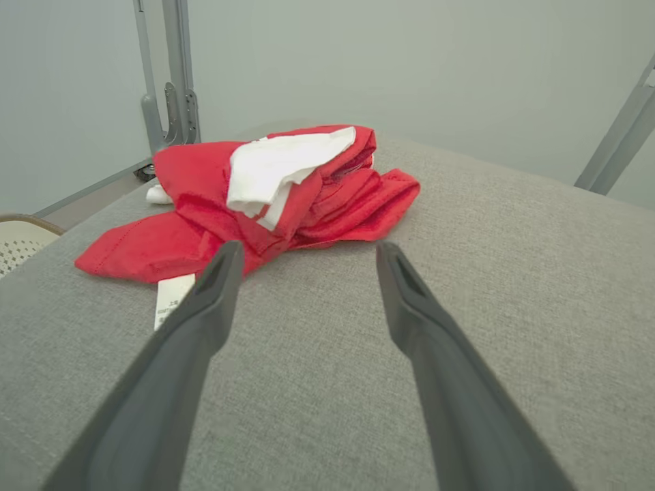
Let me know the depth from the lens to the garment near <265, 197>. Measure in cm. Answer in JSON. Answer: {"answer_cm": 17.7}
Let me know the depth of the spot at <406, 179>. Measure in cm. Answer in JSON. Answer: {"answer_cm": 30.6}
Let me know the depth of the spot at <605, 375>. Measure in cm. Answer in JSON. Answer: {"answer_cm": 20.8}
